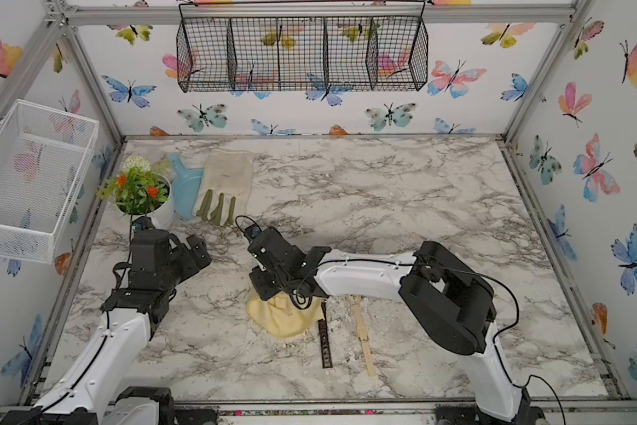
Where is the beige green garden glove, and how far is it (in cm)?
(227, 174), 111.9 cm
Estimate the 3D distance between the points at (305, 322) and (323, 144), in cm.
53.5
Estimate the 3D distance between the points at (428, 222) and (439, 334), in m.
0.549
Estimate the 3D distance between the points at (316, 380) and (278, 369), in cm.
7.8
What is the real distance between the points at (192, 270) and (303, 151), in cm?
53.5
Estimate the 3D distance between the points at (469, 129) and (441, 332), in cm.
89.0
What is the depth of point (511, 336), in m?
0.869
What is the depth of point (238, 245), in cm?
100.3
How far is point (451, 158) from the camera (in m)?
1.187
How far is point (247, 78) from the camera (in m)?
1.114
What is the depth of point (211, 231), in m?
1.030
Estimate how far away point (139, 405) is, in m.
0.625
